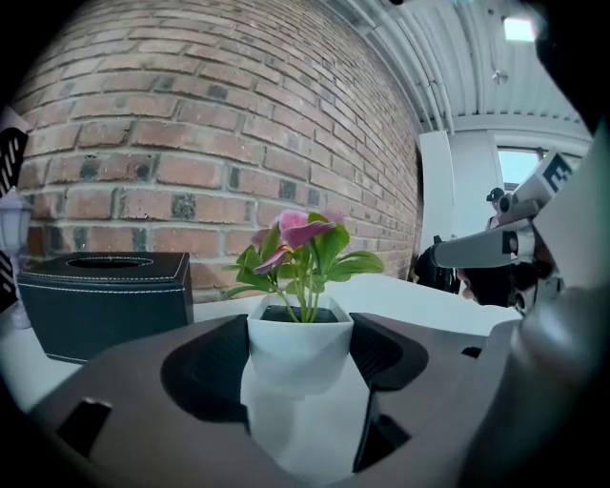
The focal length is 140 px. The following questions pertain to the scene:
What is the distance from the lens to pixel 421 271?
74.2 centimetres

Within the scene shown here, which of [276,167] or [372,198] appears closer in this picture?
[276,167]

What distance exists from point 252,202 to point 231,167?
0.246 ft

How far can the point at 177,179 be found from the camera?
173mm

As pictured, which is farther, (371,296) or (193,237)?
(371,296)

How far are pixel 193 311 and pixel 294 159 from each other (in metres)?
0.357

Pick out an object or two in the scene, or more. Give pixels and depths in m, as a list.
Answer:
- pot (297,346): 0.073 m

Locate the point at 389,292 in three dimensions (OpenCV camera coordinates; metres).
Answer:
(0.249, 0.142, 0.375)

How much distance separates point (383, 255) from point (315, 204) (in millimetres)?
511

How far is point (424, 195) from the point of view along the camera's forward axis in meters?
0.991

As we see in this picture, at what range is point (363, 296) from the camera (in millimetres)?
342

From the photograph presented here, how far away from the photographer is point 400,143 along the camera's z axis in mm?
736

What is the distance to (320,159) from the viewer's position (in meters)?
0.344

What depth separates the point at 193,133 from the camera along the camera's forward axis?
0.169 metres

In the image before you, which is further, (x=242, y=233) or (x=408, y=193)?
(x=408, y=193)

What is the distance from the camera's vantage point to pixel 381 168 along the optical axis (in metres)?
0.566

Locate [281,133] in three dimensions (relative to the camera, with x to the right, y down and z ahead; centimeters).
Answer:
(-5.0, -24.1, 26.8)

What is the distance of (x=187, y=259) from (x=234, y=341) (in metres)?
0.161
